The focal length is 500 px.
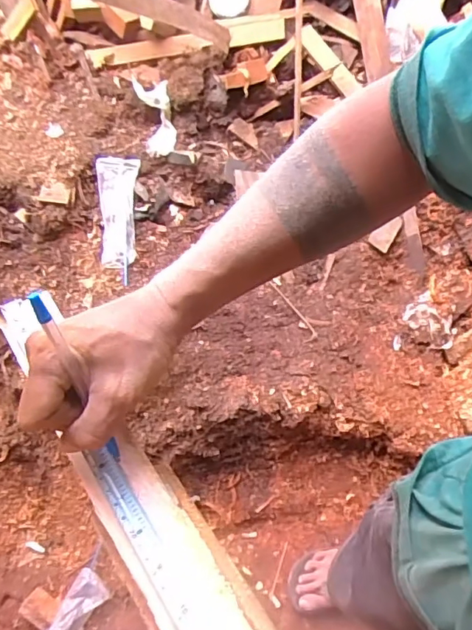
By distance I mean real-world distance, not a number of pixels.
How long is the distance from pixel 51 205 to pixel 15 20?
529 millimetres

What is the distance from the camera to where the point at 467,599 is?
352 millimetres

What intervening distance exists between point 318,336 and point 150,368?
774mm

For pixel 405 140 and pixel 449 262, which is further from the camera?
pixel 449 262

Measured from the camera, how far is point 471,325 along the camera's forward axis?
1143 mm

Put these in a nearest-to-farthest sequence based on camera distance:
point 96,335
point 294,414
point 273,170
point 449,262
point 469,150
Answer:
point 469,150 < point 96,335 < point 273,170 < point 294,414 < point 449,262

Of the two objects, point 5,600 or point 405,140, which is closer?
point 405,140

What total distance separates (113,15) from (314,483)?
48.95 inches

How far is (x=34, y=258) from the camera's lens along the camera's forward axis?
1104mm

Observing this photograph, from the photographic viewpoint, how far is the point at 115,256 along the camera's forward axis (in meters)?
1.10

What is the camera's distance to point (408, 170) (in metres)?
0.34

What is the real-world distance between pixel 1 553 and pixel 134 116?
103.8 centimetres

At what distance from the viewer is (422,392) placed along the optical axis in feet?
3.58

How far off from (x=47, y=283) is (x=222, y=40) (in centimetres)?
69.4

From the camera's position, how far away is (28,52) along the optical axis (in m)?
1.26

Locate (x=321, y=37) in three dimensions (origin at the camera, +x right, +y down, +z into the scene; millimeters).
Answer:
(205, -662, 1197)

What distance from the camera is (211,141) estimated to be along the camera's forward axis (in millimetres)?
1216

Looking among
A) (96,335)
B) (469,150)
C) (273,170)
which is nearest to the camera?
(469,150)

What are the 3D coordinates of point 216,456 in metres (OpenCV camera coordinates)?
(-0.042, 0.305, 1.084)

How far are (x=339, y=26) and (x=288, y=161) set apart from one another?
1.11 m

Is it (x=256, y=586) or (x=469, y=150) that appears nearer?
(x=469, y=150)

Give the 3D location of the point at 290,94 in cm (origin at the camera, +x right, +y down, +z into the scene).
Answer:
(12.7, -51.5, 117.5)

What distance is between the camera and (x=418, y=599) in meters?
0.40
